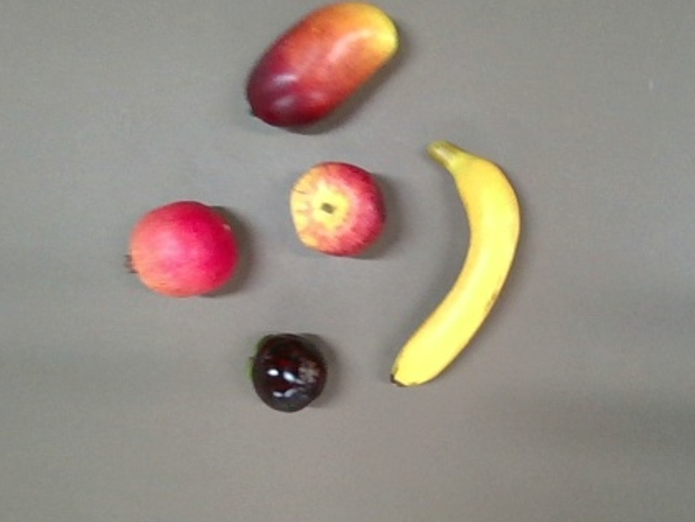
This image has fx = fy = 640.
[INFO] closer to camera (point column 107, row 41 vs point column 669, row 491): Point column 669, row 491.
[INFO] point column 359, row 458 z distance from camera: 525 mm.
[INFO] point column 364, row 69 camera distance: 481 mm.
